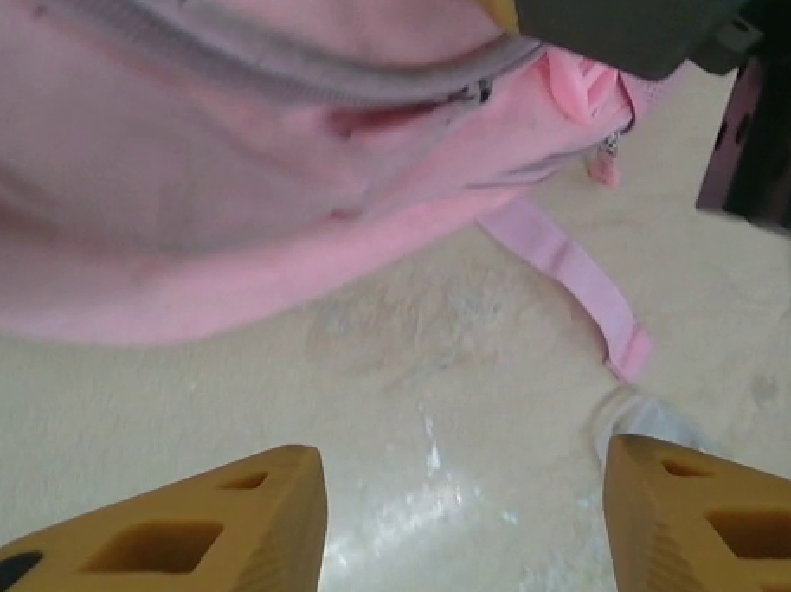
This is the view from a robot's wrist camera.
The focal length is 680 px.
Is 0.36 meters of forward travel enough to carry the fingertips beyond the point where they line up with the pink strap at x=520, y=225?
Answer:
yes
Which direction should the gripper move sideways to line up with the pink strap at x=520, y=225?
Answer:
right
